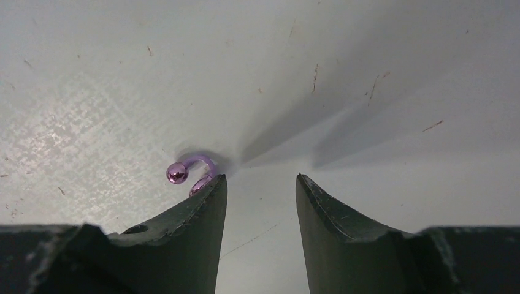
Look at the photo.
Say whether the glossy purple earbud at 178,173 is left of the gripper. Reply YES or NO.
YES
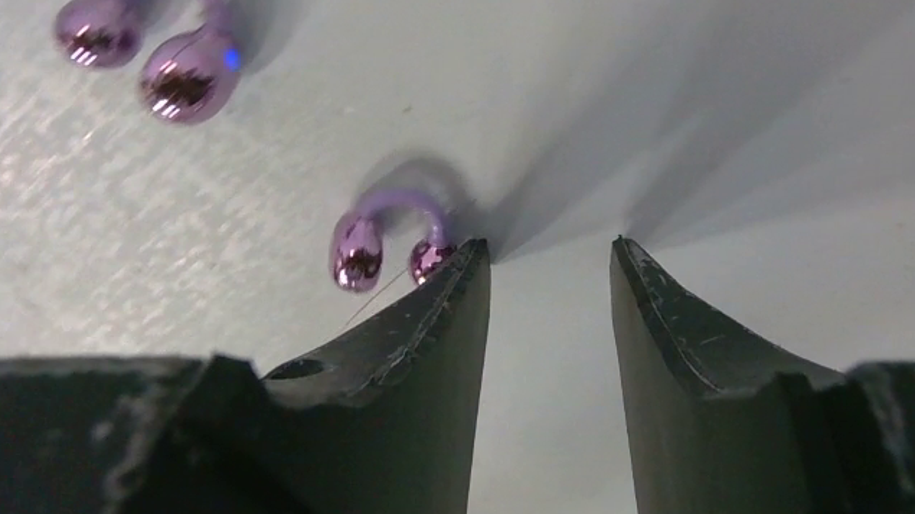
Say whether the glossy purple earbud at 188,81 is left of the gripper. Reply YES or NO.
YES
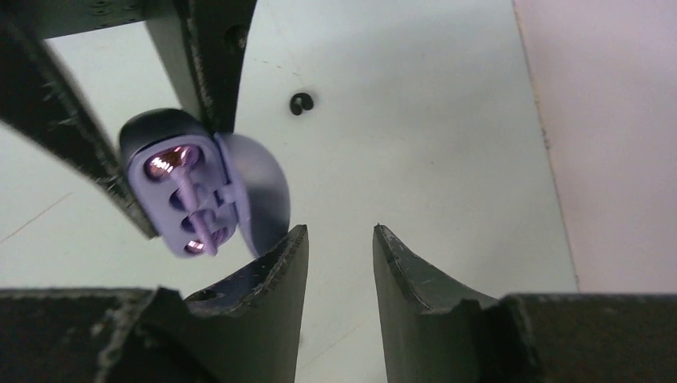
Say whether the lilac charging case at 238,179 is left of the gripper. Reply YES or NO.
YES
